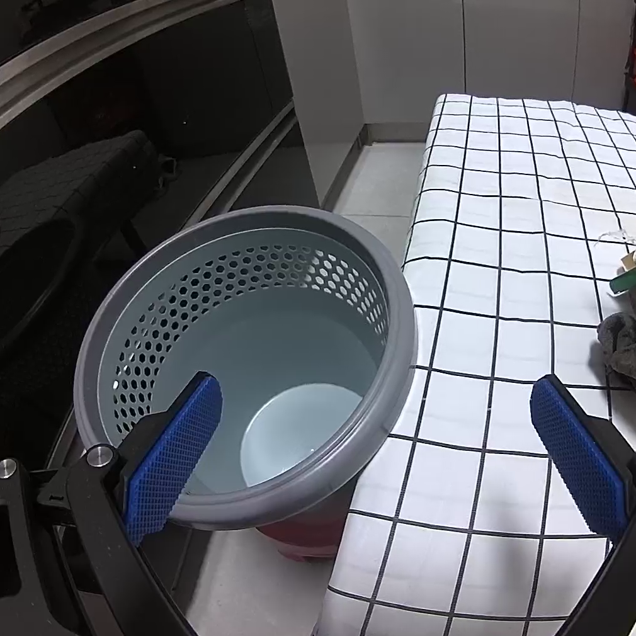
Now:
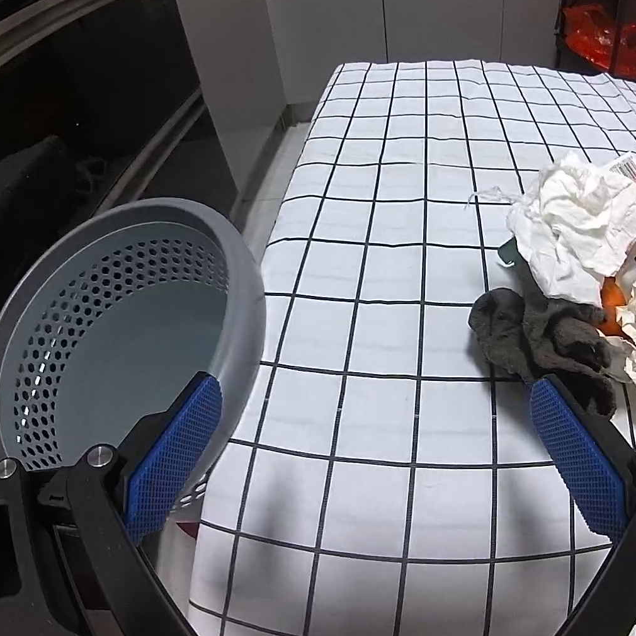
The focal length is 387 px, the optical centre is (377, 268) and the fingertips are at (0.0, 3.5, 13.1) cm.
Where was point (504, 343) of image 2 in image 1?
[627, 356]
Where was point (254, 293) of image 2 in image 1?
[411, 304]
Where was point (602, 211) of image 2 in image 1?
out of view
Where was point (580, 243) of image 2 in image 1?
out of view
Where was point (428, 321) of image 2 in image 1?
[557, 338]
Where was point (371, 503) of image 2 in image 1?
[517, 488]
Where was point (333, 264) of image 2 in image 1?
[473, 284]
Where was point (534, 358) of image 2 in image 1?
out of view
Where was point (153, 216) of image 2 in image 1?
[285, 223]
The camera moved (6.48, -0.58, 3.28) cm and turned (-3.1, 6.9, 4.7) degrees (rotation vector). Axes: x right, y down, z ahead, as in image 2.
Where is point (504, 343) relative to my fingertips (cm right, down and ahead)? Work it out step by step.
Match in image 1: (627, 356)
Lens distortion: too large to triangulate
Estimated depth ≈ 16.6 cm
Right of the camera ≈ 5.7 cm
Down from the camera ≈ 3.4 cm
From the fingertips = (right, down, depth) - fingertips = (5.7, 3.4, 16.6) - (0.0, 3.5, 13.1) = (5.7, -0.1, 3.5) cm
Is that point where the fingertips would close? no
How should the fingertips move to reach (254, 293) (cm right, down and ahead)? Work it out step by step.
Match in image 1: (411, 304)
Lens distortion: small
Without the rotation = (411, 304) rotated by (3.1, -6.9, -4.7) degrees = (366, 282)
Parallax in x = 366 - 254 = 112 px
Pixels from centre = 366 - 377 = -11 px
Depth = (focal length × move right - pixels from centre × move ahead) / parallax = (387 × 6.48 - (-11) × 3.28) / 112 = (2507.76 - (-36.08)) / 112 = 2543.84 / 112 = 22.7 cm
Right of the camera ≈ -7.5 cm
Down from the camera ≈ 1.6 cm
From the fingertips = (right, down, depth) - fingertips = (-7.5, 1.6, 22.7) - (0.0, 3.5, 13.1) = (-7.5, -1.9, 9.6) cm
Is that point where the fingertips would close? no
